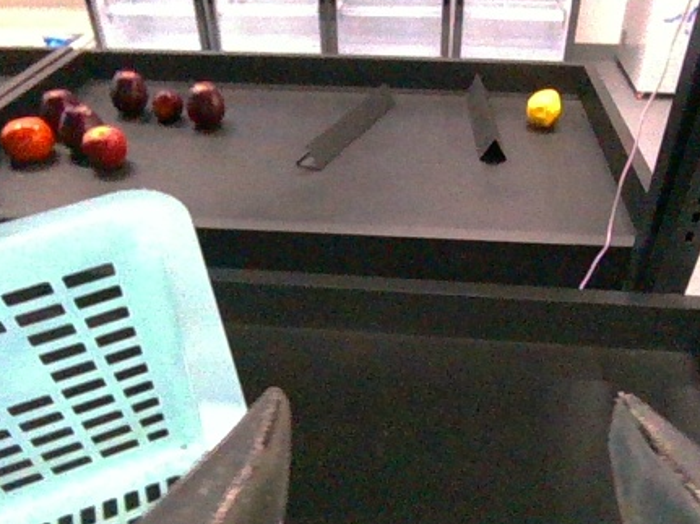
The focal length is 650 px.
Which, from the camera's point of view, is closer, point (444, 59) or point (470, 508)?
point (470, 508)

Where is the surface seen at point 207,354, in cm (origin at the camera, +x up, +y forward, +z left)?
(-3.7, 26.5, 5.7)

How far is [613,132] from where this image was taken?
119.4 centimetres

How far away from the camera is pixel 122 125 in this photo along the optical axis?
138.8 centimetres

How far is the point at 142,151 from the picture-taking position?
4.204 feet

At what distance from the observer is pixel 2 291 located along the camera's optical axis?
335 mm

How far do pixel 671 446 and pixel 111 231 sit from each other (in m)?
0.301

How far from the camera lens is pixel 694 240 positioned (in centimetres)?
73.5

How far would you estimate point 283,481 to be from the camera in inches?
3.82

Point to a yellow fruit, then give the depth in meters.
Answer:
(546, 109), 1.307 meters

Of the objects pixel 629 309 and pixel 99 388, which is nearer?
pixel 99 388

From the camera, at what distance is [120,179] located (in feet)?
3.929

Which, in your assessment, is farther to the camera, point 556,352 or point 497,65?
point 497,65

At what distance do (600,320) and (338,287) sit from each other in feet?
1.063

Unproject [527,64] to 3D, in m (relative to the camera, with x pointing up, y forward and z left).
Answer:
(0.454, 1.460, -0.406)

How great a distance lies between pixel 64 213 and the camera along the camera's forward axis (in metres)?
0.327

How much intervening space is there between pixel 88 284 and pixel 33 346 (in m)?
0.050

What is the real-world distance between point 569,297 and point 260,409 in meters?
0.738
